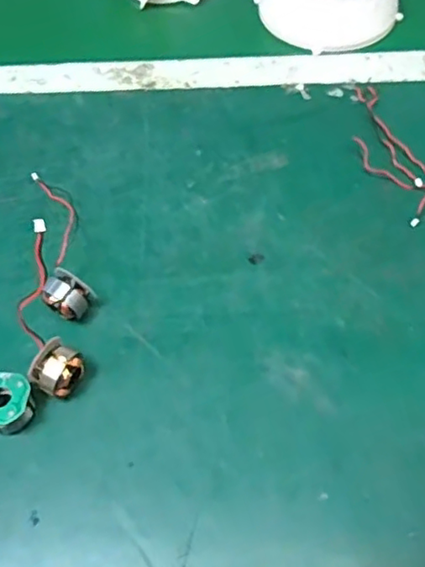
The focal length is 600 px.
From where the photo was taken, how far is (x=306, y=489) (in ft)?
1.052

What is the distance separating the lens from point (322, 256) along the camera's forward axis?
1.317 ft

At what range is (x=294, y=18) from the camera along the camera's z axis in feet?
1.727

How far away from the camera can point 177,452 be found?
0.334 meters

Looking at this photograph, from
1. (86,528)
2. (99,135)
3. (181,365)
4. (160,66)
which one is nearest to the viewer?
(86,528)

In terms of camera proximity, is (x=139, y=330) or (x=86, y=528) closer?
(x=86, y=528)

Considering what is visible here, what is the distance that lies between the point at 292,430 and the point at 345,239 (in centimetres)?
14.0

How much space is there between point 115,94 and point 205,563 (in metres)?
0.363

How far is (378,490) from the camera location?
0.319 meters

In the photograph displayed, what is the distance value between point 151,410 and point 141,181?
177mm

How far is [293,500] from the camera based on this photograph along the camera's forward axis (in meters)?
0.318

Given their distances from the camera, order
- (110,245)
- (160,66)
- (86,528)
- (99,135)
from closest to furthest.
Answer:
(86,528) < (110,245) < (99,135) < (160,66)

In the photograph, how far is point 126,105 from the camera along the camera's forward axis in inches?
19.22

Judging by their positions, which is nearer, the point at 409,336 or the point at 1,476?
the point at 1,476

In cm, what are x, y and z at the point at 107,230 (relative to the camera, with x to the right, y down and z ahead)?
(-7.4, -3.7, 41.9)

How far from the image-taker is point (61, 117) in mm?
482

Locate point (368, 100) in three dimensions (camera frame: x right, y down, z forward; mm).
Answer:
(125, -147, 479)

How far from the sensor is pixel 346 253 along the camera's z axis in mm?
402

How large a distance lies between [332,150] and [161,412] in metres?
0.239

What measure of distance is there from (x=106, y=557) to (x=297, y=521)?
10.0 cm

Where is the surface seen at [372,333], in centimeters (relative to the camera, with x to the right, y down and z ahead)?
(10.0, 3.1, 37.3)

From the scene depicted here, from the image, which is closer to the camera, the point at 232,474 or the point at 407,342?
the point at 232,474

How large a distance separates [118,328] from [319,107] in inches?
9.84
